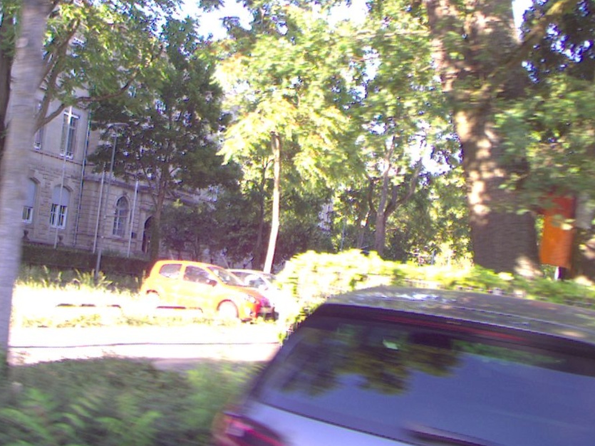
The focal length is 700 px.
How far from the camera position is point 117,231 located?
2023 inches

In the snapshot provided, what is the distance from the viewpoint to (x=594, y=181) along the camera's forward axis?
30.6ft

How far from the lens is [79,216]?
4871cm

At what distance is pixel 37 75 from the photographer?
4.34 metres

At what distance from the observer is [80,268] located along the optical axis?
34.9 metres

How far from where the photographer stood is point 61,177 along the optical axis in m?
47.1

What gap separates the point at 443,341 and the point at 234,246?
168 feet

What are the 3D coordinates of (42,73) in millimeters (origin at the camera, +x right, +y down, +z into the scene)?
(-1627, -912, 4405)

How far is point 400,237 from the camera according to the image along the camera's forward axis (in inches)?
2633

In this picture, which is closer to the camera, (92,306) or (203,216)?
(92,306)

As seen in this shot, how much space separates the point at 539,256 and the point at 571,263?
193cm

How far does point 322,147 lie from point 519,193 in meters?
13.1

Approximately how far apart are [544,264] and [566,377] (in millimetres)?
10418

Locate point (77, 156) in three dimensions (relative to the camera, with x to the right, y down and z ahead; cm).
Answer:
(-1552, -448, 4851)

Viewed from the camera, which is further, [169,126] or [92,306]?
[169,126]

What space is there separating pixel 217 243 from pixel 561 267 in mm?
34777

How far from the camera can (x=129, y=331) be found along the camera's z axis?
12.3 m

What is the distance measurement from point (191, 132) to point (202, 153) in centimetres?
289

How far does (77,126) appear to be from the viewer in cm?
4854

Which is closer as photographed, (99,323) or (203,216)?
(99,323)

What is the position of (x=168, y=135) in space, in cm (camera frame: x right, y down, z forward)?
(-611, -393, 3288)

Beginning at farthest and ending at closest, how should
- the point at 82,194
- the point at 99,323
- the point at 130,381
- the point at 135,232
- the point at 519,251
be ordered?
the point at 135,232, the point at 82,194, the point at 99,323, the point at 519,251, the point at 130,381

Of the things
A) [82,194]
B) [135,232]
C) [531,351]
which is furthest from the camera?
[135,232]
